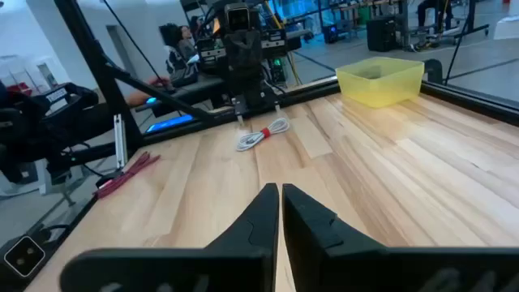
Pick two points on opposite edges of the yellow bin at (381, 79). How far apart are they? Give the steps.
Real size ~ 18.8 cm
Edge pixels: (338, 82), (421, 82)
Size in pixels = 421 - 338 = 83 px
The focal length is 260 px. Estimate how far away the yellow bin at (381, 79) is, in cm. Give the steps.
Distance from the camera = focal length * real size / size in pixels = 260 * 18.8 / 83 = 58.9 cm
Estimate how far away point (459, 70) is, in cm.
277.2
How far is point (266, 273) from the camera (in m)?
0.038
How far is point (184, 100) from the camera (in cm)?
100.8
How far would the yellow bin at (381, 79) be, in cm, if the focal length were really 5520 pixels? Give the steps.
Distance from the camera = focal length * real size / size in pixels = 5520 * 18.8 / 83 = 1250.3 cm
